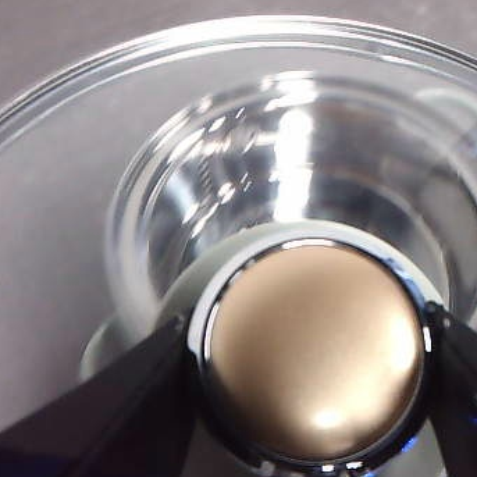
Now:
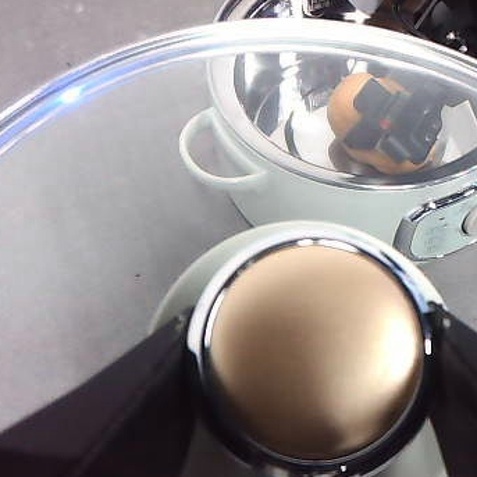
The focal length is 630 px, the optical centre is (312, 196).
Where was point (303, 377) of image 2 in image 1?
moved
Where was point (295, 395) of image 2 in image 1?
moved
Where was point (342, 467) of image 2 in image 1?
moved
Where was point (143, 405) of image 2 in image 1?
on the gripper
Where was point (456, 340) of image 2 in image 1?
on the gripper
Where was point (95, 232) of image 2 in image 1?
out of view
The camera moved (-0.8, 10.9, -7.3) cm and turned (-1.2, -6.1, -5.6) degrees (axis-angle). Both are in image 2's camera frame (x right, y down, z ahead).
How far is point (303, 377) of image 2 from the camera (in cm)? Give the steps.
In image 1: it moved, so can't triangulate
Depth by eye ≈ 10.8 cm
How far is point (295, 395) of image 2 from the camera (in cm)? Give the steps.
In image 1: it moved, so can't triangulate
Depth by eye ≈ 10.8 cm
